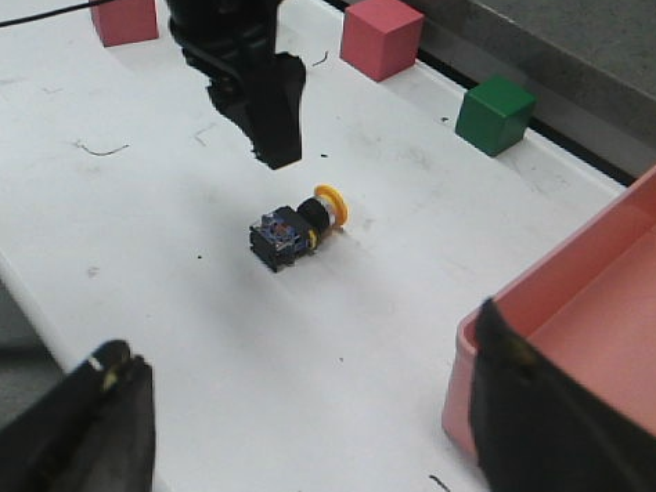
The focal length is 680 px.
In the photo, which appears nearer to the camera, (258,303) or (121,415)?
(121,415)

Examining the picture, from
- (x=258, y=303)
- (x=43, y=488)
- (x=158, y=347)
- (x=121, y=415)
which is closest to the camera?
(x=43, y=488)

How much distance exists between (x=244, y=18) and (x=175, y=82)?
1.134ft

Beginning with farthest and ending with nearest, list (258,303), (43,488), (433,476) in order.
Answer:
(258,303) > (433,476) > (43,488)

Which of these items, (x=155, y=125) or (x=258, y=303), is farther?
(x=155, y=125)

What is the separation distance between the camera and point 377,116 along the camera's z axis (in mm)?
677

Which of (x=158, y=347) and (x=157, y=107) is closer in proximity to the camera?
(x=158, y=347)

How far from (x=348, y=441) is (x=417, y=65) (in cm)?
44.5

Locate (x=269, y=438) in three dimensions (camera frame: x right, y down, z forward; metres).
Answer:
(-0.038, 0.122, 0.444)

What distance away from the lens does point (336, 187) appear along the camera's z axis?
604 millimetres

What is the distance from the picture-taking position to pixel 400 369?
0.488m

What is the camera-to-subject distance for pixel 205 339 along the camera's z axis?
486 millimetres

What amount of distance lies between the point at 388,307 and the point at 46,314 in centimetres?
24.9

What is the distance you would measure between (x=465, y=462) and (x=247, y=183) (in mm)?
289

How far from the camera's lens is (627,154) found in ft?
2.037

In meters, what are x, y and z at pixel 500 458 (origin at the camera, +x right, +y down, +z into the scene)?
(0.025, 0.031, 0.105)

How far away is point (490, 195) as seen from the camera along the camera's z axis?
61.5 cm

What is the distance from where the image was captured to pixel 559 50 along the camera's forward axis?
0.618m

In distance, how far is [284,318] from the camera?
50.5cm

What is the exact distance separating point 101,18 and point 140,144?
17.1 centimetres

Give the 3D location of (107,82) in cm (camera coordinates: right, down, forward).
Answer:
(-22.3, -16.5, 67.0)

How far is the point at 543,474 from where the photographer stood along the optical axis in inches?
3.54

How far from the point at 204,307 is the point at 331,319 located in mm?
94
